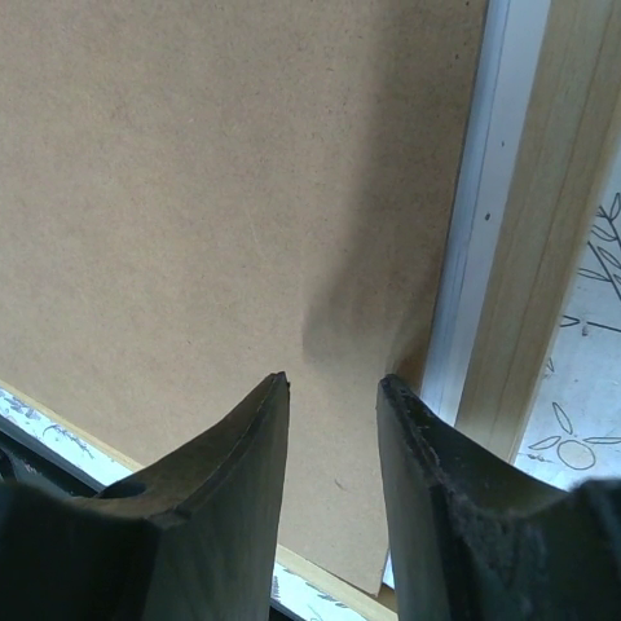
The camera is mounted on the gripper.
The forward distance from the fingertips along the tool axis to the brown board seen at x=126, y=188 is 0.056m.
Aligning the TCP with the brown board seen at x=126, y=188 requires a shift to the left.
